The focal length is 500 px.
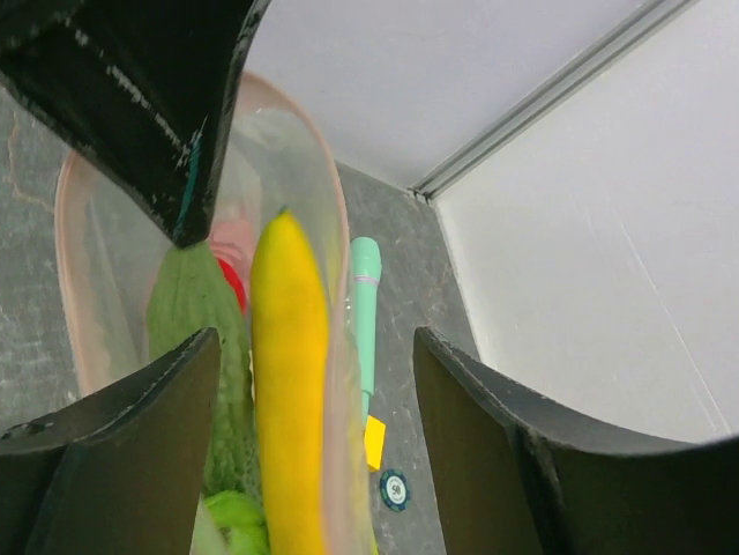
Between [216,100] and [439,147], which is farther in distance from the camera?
[439,147]

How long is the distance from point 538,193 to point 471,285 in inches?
6.67

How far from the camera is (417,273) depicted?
73.2 cm

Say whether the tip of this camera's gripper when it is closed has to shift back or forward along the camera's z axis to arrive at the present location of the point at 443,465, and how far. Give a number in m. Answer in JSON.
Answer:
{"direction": "back", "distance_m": 0.036}

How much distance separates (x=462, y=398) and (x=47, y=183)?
433 mm

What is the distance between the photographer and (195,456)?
0.373ft

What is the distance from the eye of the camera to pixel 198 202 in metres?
0.155

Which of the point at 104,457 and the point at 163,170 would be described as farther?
the point at 163,170

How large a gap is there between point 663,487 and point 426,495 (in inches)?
20.99

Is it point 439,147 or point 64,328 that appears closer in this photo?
point 64,328

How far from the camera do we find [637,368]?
2.033 feet

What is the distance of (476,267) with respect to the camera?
0.819 metres

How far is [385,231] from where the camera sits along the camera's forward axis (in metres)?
0.726

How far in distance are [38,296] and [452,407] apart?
36.5 centimetres

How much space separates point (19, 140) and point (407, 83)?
19.72 inches

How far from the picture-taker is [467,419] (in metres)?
0.096

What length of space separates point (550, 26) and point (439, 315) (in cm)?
41.1

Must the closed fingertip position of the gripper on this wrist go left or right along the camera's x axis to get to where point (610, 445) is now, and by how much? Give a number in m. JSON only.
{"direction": "right", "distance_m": 0.046}

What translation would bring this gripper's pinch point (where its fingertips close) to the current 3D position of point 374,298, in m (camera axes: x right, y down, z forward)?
(0.021, 0.007, 0.427)

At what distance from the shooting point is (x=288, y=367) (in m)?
0.175

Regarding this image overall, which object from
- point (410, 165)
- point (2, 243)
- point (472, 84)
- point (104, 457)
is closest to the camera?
point (104, 457)

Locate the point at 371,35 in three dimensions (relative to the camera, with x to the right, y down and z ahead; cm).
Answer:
(0.1, -30.9, 63.9)

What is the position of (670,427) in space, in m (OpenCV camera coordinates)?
(0.329, 0.165, 0.579)

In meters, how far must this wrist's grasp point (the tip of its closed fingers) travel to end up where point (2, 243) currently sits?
0.337

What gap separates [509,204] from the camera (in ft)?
2.623

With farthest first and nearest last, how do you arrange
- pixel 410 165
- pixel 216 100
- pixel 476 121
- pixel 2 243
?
1. pixel 410 165
2. pixel 476 121
3. pixel 2 243
4. pixel 216 100

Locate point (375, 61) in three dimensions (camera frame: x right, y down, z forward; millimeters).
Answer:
(7, -290, 675)
